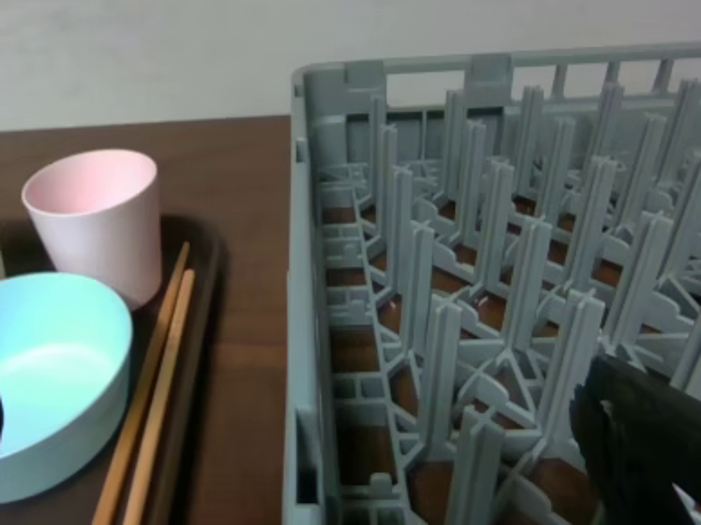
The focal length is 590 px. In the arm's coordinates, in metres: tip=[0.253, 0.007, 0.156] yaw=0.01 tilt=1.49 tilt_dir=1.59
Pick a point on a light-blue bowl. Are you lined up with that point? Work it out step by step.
Light-blue bowl: pixel (40, 325)
Going straight down, the gripper lands: below the picture
Offset right in the picture ≈ -0.151 m
Offset up in the picture ≈ 0.189 m
Picture right, in the arm's axes = (cos(yaw), sin(yaw)) = (cos(0.01), sin(0.01)) = (1.000, 0.010)
Picture up, in the arm's axes = (-sin(yaw), cos(yaw)) = (-0.010, 1.000)
Move = offset right × picture right + offset up × picture up = -0.151 × (1.000, 0.010) + 0.189 × (-0.010, 1.000) = (-0.153, 0.187) m
New position = tip + move = (0.253, 0.007) + (-0.153, 0.187) = (0.100, 0.194) m
Distance to move = √((-0.153)² + 0.187²) = 0.242 m
Lined up (within 0.02 m)? 0.242 ≥ 0.02, so no
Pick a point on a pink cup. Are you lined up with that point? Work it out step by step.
Pink cup: pixel (93, 192)
Going straight down, the gripper lands: below the picture
Offset right in the picture ≈ -0.130 m
Offset up in the picture ≈ 0.263 m
Picture right, in the arm's axes = (cos(yaw), sin(yaw)) = (cos(0.01), sin(0.01)) = (1.000, 0.010)
Picture up, in the arm's axes = (-sin(yaw), cos(yaw)) = (-0.010, 1.000)
Move = offset right × picture right + offset up × picture up = -0.130 × (1.000, 0.010) + 0.263 × (-0.010, 1.000) = (-0.133, 0.262) m
New position = tip + move = (0.253, 0.007) + (-0.133, 0.262) = (0.120, 0.269) m
Distance to move = √((-0.133)² + 0.262²) = 0.294 m
Lined up (within 0.02 m)? 0.294 ≥ 0.02, so no
